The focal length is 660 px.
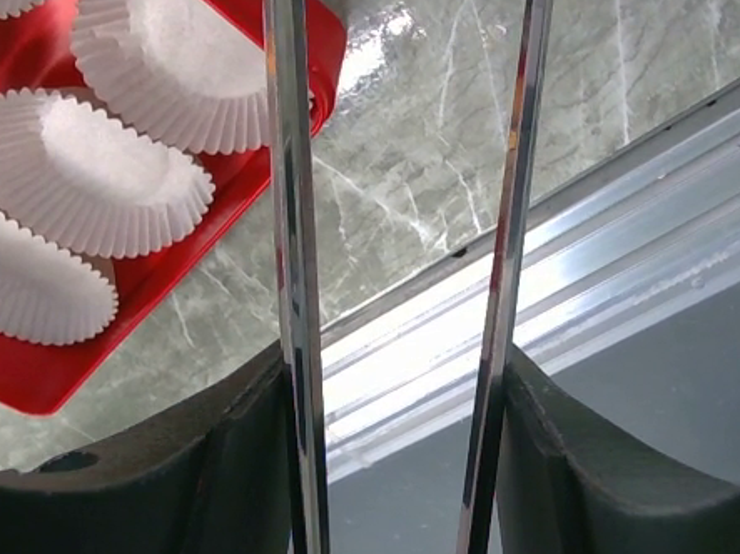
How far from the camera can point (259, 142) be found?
242mm

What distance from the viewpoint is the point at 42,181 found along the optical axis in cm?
27.4

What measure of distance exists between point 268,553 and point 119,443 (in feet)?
0.128

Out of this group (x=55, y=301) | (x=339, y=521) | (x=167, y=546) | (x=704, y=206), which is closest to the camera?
(x=167, y=546)

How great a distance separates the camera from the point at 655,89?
0.253 m

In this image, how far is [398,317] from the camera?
331mm

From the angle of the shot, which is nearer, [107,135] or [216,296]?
[107,135]

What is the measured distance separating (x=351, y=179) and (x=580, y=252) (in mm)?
113

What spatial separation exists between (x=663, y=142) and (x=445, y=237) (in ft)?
0.340

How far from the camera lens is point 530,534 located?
3.46 inches

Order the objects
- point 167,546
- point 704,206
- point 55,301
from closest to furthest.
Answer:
point 167,546 < point 704,206 < point 55,301

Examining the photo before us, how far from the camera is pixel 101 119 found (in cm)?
26.5

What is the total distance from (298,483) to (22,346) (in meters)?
0.226

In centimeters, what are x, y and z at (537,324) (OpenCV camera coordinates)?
(8.6, 2.4, 33.0)

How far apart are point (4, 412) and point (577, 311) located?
12.69 inches

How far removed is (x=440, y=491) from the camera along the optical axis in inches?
16.41

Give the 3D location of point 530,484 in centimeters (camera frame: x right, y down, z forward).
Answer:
(2.2, 2.8, 8.8)

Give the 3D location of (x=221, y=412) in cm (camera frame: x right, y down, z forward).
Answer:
(-2.1, 2.0, 9.7)

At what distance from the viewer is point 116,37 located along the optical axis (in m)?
0.240

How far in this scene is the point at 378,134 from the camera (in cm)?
27.1

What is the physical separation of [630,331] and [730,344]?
57 mm

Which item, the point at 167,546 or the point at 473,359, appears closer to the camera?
the point at 167,546

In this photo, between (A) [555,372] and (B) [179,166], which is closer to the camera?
(B) [179,166]
